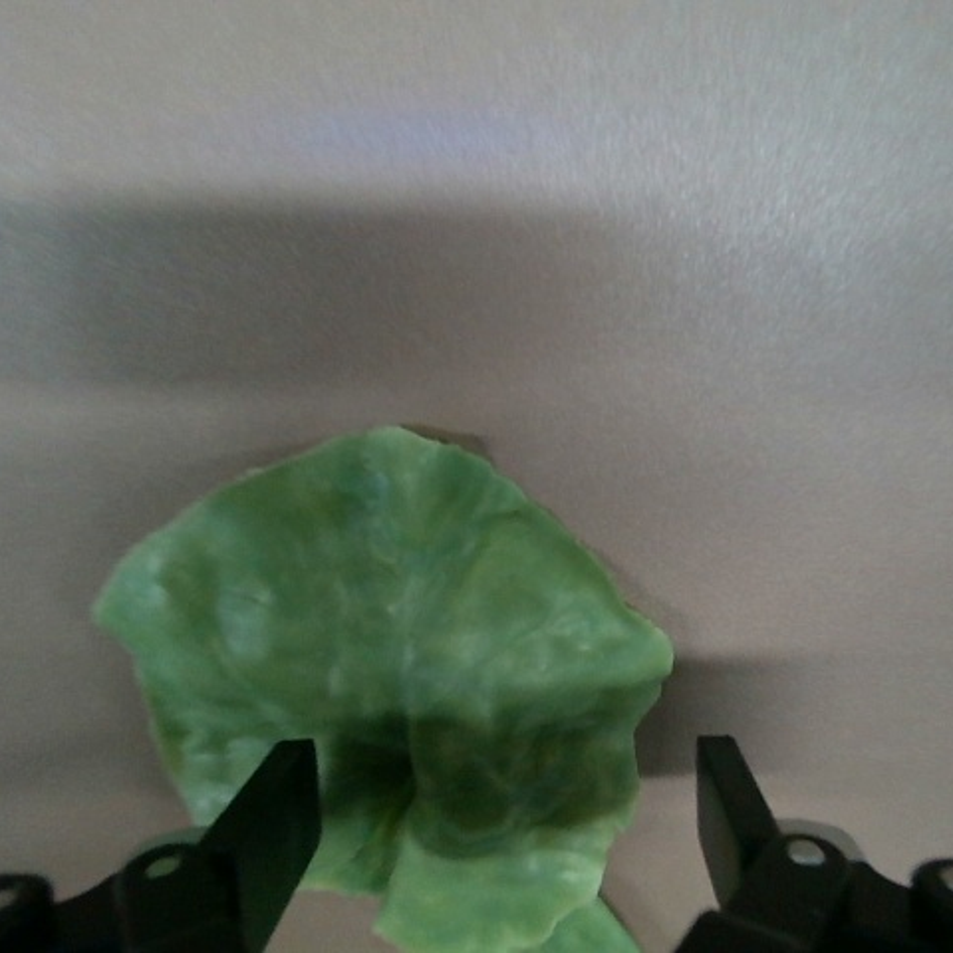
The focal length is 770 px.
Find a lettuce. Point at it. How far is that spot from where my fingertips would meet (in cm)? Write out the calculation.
Where the fingertips would meet: pixel (508, 759), depth ≈ 16.4 cm
Lettuce: pixel (396, 668), depth ≈ 13.0 cm
Forward = object depth - fingertip depth = 13.0 - 16.4 = -3.4 cm
Right of the fingertips ≈ -1.7 cm
Down from the fingertips ≈ -2.8 cm
Total distance = sqrt(forward^2 + right^2 + down^2) = sqrt((-3.4)^2 + (-1.7)^2 + (-2.8)^2) = 4.7 cm
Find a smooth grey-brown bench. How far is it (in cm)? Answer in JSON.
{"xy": [813, 300], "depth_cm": 13.5}
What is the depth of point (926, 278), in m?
0.135
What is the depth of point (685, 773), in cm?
16.6
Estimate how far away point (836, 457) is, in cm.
14.4
